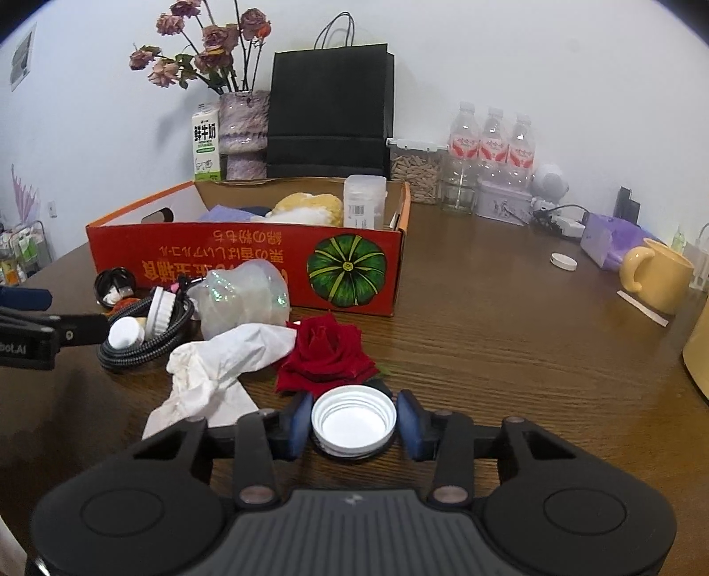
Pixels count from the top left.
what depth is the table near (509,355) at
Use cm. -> approximately 23.2 cm
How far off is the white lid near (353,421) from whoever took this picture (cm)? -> approximately 14.9 cm
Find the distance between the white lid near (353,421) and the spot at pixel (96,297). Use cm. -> approximately 28.4 cm
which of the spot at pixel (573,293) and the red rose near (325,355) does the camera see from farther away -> the spot at pixel (573,293)
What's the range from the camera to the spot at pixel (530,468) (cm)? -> approximately 6.2 cm
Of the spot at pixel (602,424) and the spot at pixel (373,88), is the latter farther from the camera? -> yes
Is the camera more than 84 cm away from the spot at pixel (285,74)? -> no
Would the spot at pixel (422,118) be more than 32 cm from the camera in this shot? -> yes
